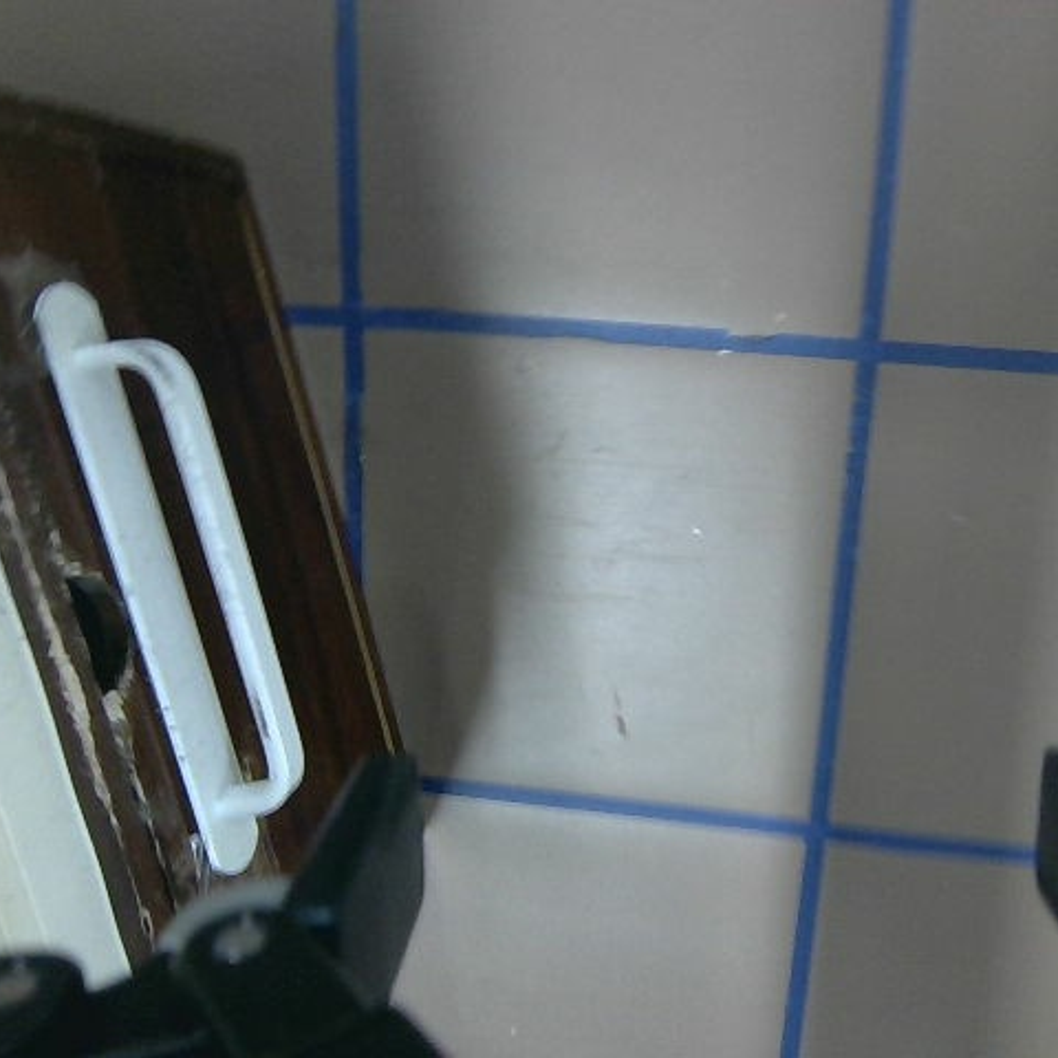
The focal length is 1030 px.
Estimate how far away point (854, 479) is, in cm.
48.2
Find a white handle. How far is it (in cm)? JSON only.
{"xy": [84, 362], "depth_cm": 32.9}
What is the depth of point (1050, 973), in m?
0.53
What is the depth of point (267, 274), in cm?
47.9
